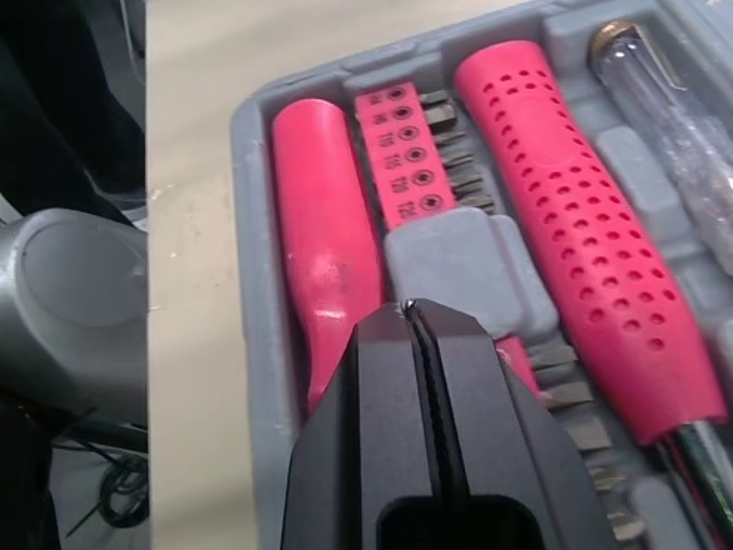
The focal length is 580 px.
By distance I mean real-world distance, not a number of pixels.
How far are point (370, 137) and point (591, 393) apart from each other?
79 mm

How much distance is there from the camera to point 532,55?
0.481ft

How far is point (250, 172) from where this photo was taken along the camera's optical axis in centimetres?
14.3

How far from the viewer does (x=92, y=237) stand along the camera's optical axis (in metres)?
0.263

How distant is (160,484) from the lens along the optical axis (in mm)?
129

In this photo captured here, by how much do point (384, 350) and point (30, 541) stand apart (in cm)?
18.6

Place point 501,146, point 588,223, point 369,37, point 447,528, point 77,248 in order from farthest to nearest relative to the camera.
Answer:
point 77,248 > point 369,37 > point 501,146 > point 588,223 > point 447,528

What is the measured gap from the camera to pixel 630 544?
0.093 meters

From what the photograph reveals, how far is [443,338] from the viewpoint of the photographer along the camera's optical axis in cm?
7.9

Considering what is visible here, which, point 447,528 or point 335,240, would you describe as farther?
point 335,240

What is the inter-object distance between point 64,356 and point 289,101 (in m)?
0.145

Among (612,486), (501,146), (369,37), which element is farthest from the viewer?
(369,37)

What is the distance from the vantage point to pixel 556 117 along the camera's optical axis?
5.31 inches

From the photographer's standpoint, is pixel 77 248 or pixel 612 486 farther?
pixel 77 248

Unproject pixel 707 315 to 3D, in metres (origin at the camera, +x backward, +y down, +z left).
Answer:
(-0.111, 0.007, -0.064)

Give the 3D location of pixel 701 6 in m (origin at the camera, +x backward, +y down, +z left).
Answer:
(-0.141, -0.065, -0.081)

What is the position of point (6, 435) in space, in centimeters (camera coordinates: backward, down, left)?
(-20.4, 5.7, 12.9)

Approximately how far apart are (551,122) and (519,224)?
0.082ft

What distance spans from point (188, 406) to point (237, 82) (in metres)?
0.116

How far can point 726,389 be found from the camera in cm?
10.1

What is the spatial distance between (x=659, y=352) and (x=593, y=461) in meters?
0.022

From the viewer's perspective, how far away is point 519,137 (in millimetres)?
135
